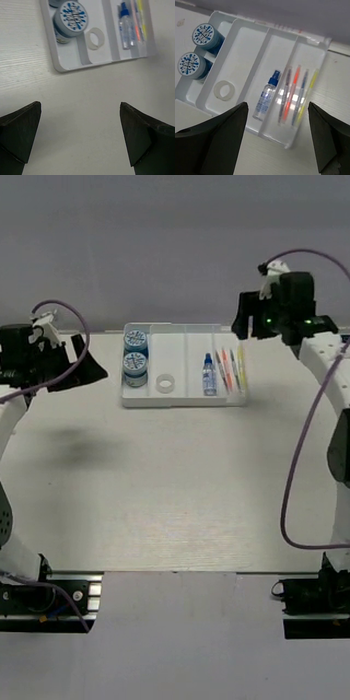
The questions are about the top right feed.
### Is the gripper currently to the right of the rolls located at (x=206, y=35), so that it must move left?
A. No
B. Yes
B

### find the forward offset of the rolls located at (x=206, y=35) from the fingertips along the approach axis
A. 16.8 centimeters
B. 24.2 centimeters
B

